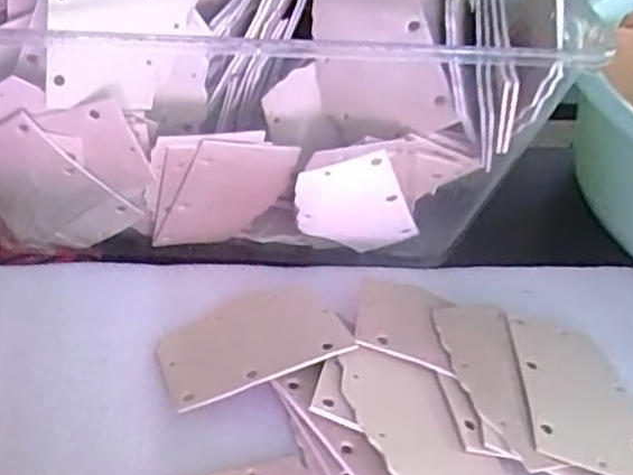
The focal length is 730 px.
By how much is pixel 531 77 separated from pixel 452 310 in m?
0.11

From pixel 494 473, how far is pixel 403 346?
0.06m

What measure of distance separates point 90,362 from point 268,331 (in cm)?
8.5

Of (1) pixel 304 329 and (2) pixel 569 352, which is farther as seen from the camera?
(2) pixel 569 352

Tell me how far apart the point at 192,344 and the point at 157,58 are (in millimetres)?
135

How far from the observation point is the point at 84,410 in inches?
12.17

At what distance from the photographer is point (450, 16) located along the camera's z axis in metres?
0.37

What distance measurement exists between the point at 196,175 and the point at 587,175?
215 mm

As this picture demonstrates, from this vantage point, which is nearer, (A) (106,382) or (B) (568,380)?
(A) (106,382)

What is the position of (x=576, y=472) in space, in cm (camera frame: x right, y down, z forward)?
(10.4, 9.7, 32.8)

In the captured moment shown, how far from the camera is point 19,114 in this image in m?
0.32

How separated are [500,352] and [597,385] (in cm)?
4.6

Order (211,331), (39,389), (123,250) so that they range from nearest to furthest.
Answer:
(39,389) → (211,331) → (123,250)

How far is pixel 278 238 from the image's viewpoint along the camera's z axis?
41.7 centimetres

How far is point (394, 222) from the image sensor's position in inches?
15.66

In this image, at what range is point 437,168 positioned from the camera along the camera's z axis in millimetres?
375

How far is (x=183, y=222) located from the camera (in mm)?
381

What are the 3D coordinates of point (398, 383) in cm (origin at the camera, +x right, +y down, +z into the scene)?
(3.3, 6.3, 32.8)

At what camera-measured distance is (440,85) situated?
0.36 meters

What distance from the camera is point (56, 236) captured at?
14.69 inches

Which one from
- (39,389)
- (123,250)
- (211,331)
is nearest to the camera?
(39,389)

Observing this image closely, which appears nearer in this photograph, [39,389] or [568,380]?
[39,389]

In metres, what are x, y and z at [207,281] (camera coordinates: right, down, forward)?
(-0.057, 0.023, 0.379)
